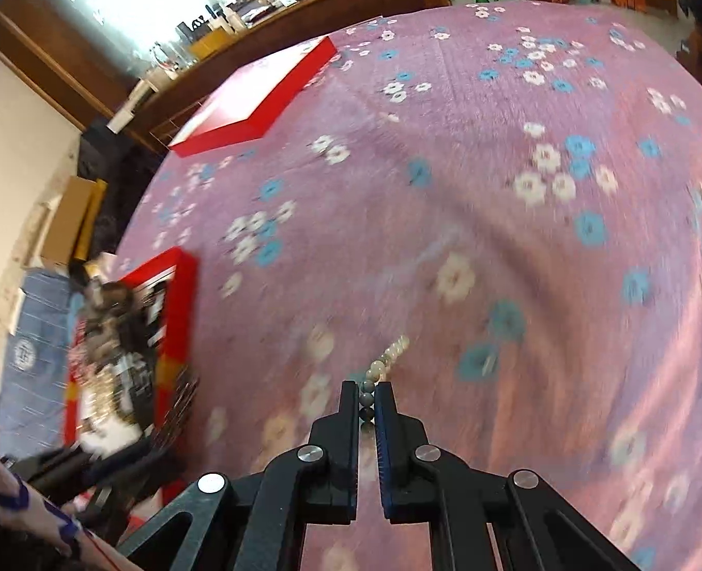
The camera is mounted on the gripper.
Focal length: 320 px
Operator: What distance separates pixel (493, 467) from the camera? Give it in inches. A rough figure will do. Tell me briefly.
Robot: The estimated depth of pixel (493, 467) from the camera is 5 inches.
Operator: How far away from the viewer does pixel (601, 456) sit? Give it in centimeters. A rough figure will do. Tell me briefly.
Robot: From the lens, pixel (601, 456) is about 10 centimeters away.
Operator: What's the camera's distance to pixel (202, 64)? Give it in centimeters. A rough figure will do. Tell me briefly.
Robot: Pixel (202, 64) sits 66 centimeters from the camera.
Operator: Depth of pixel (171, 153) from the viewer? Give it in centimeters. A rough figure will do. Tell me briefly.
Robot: In camera coordinates, pixel (171, 153) has a depth of 53 centimeters.
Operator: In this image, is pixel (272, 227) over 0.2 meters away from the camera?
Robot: Yes.
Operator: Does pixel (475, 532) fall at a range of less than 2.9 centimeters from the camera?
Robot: No.
